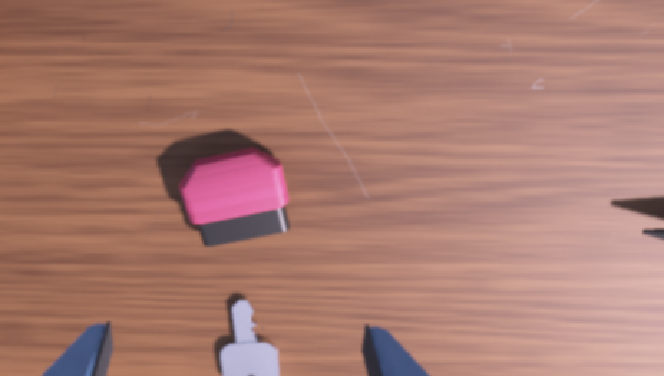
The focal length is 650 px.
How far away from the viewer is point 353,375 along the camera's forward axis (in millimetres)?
253

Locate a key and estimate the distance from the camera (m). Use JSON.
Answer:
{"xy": [248, 352], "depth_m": 0.241}

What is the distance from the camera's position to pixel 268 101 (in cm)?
20.4

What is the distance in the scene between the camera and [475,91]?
0.683 ft

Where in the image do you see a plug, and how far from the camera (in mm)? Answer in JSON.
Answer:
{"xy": [235, 197], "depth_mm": 206}

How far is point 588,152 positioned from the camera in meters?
0.22
